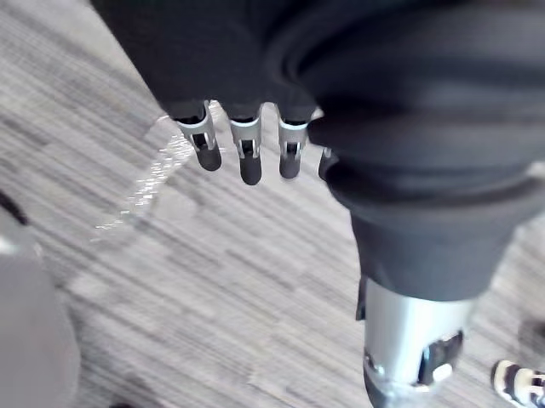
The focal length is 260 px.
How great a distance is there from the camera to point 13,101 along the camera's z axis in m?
0.486

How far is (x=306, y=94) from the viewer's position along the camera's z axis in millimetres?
71

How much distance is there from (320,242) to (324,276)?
74 mm

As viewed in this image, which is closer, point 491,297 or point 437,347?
point 437,347

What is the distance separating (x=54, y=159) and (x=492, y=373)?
1081 mm

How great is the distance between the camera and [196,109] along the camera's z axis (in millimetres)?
103

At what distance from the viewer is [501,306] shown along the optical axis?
657 millimetres

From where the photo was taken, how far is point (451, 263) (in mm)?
72

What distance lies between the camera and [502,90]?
4.7cm

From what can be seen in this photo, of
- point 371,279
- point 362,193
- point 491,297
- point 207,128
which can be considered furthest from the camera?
point 491,297

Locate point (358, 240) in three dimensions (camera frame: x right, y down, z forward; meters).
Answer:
(0.027, 0.009, 0.088)

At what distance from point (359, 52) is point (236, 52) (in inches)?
1.21

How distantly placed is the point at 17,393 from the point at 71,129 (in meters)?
0.455

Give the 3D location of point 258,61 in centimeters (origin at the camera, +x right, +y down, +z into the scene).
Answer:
(-0.5, -3.8, 6.4)

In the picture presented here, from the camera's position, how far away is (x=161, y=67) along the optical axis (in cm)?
7.2

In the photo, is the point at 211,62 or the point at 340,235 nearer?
the point at 211,62

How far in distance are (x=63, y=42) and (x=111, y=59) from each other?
97 mm

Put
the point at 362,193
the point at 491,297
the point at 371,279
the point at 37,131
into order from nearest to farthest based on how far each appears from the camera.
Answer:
1. the point at 362,193
2. the point at 371,279
3. the point at 37,131
4. the point at 491,297

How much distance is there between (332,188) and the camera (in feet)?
0.254

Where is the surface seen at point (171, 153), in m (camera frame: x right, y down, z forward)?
(-0.222, -0.122, 0.522)

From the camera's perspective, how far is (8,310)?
0.400m

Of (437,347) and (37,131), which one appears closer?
(437,347)

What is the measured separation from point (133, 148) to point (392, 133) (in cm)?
56.6
